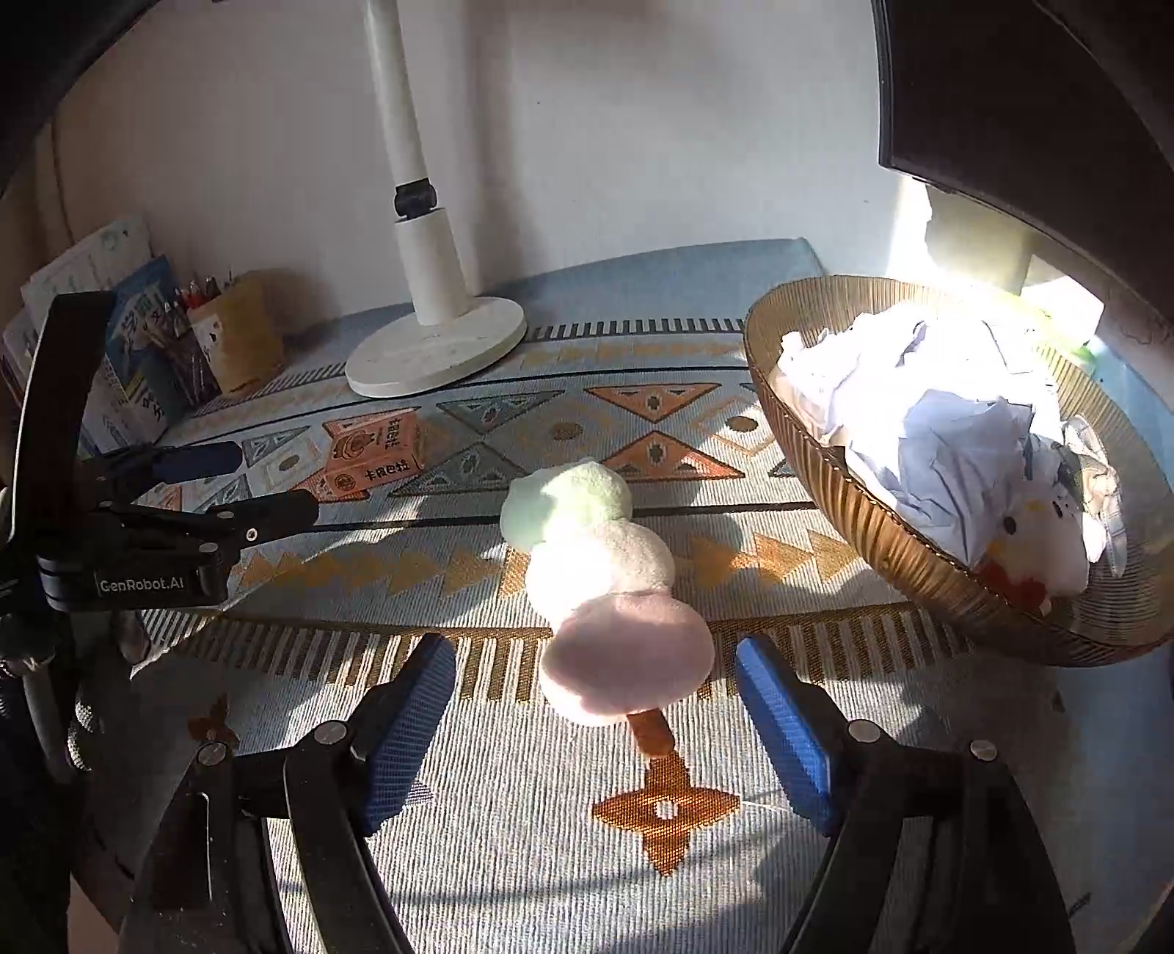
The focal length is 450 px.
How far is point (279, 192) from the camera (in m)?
0.293
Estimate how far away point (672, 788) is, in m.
0.123
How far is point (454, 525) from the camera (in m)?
0.210
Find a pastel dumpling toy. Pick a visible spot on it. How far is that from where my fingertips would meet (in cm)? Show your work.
Where the fingertips would meet: at (595, 645), depth ≈ 12.9 cm
Pastel dumpling toy: at (569, 498), depth ≈ 17.4 cm
Forward = object depth − fingertip depth = 17.4 − 12.9 = 4.5 cm
Right of the fingertips ≈ -1.0 cm
Down from the fingertips ≈ -4.5 cm
Total distance = √(forward² + right² + down²) = √(4.5² + (-1.0)² + (-4.5)²) = 6.4 cm
